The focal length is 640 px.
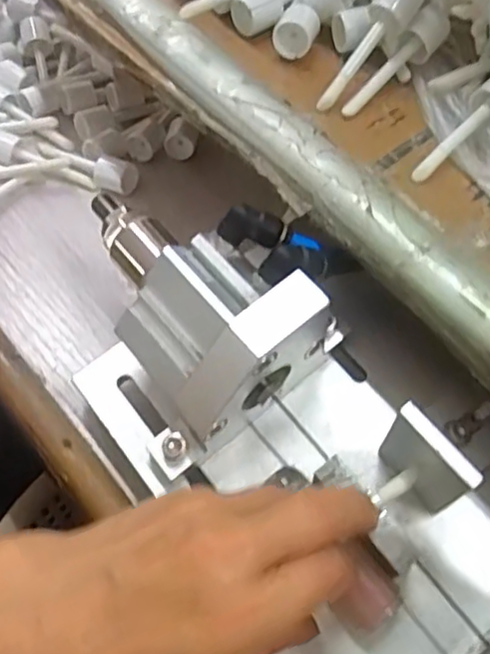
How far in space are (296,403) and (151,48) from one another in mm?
196

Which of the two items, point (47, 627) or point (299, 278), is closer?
point (47, 627)

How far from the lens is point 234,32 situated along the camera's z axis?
0.34 metres

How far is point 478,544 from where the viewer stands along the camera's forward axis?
27.8 centimetres

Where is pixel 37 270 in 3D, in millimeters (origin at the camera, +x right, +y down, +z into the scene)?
(-124, -34, 387)

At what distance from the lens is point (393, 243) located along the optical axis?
0.850 ft

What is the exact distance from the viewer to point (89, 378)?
0.32 m

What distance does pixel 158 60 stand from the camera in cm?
32.7

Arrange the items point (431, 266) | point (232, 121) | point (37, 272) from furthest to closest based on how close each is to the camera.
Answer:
point (37, 272)
point (232, 121)
point (431, 266)

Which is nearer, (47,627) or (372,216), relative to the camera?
(47,627)

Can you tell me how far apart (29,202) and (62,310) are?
8.3cm

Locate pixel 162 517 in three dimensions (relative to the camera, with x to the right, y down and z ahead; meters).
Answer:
(-0.027, 0.063, 0.219)

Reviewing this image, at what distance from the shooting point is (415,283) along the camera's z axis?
25.7cm

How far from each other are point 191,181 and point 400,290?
0.22 meters

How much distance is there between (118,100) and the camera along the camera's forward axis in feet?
1.50

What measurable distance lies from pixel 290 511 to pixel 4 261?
253 mm

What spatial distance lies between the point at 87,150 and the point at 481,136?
246mm

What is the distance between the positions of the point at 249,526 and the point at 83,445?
140mm

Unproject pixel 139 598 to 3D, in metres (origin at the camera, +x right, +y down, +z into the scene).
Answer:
(-0.032, 0.083, 0.203)

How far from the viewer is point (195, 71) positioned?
1.025 feet

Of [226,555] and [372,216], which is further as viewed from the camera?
[372,216]

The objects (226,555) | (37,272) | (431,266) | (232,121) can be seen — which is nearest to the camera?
(226,555)

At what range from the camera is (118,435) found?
0.31m
